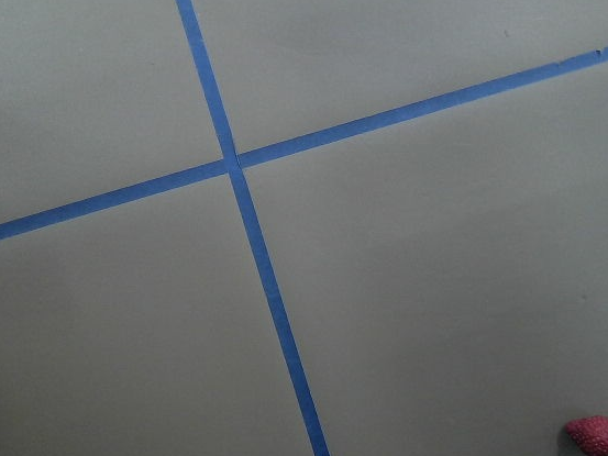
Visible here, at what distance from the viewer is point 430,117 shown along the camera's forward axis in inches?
13.84

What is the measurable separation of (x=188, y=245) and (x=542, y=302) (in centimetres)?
24.7

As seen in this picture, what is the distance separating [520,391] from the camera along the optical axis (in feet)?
1.149

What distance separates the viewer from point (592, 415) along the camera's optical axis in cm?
35.1

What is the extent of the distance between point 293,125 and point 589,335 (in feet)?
0.830

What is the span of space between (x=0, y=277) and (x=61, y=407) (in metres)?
0.095

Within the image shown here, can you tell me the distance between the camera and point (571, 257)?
353 millimetres

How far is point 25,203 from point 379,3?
27.3 centimetres

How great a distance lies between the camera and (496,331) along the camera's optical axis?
0.350 metres

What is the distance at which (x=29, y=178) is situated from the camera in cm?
34.4

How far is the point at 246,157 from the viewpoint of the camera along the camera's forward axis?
348 millimetres

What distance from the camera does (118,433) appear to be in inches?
13.47

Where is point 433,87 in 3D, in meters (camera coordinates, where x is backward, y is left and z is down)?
(-0.352, -0.089, -0.096)

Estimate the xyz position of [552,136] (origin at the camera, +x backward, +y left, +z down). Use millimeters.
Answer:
(-354, -172, -63)

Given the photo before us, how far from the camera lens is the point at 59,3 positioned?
346mm

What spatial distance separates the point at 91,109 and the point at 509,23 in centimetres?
29.0

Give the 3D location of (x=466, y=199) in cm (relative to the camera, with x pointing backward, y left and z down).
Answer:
(-35.1, -11.2, -2.0)

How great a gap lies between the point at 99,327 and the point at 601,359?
34.7 cm
